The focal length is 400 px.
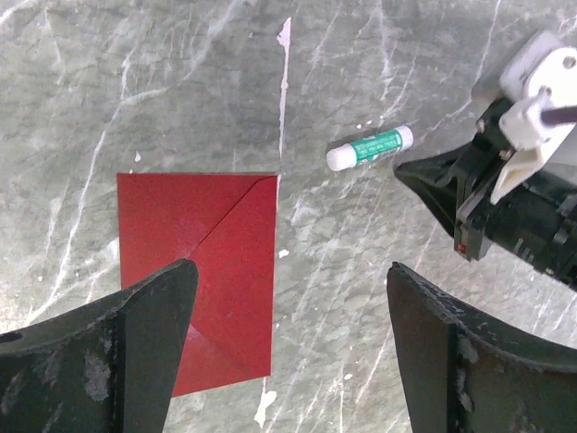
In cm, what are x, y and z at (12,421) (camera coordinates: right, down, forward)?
(-4.0, 3.0, 6.0)

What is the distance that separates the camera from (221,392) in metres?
0.318

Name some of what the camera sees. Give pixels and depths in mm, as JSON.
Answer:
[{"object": "envelope", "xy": [212, 237], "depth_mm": 291}]

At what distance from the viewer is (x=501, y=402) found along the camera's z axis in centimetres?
6.1

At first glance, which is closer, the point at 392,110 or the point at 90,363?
the point at 90,363

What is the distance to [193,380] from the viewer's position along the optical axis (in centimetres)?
30.4

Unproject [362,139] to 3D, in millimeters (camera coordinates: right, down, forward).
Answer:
(61, -64, 329)

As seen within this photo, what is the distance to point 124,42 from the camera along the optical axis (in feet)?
0.825

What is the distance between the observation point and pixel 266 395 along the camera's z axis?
1.100 ft

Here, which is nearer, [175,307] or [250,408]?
[175,307]

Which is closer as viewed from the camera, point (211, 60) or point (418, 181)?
point (211, 60)

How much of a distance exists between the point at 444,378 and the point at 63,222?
0.244 m

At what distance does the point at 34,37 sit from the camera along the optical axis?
0.764ft

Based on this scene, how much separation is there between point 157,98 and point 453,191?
21.4 cm

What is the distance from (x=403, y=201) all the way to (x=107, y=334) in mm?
316

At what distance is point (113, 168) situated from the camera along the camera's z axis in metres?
0.260

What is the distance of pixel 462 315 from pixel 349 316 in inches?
10.92

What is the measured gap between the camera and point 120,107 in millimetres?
256
